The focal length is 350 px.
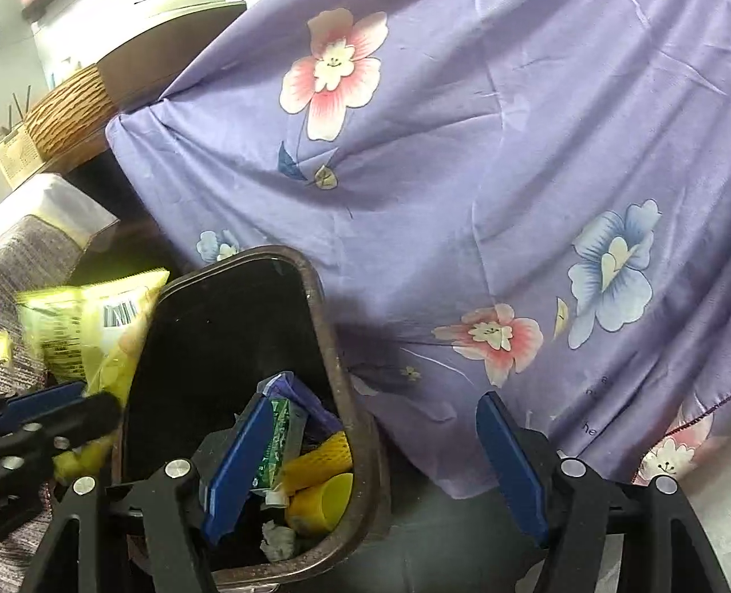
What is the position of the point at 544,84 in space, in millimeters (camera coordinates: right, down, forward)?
(137, -167, 212)

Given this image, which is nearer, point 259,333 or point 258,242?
point 259,333

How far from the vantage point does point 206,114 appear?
1.356ft

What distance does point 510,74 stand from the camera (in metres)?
0.226

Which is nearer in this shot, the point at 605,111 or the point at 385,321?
the point at 605,111

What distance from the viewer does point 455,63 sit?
0.238 meters

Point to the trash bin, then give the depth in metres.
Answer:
(339, 396), 0.224 metres

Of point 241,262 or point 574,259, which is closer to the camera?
point 574,259

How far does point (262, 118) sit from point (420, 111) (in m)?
0.215

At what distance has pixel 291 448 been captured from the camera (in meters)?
0.384

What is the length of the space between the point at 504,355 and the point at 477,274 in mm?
161

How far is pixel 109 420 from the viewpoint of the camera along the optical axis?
113mm

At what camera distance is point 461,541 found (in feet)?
1.297

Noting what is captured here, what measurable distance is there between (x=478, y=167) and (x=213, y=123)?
360 mm

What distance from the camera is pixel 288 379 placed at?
41.8 cm

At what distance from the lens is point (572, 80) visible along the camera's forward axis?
0.190 metres

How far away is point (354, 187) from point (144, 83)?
15.72 inches

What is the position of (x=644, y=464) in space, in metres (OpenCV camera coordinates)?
(0.232, 0.139, 0.198)
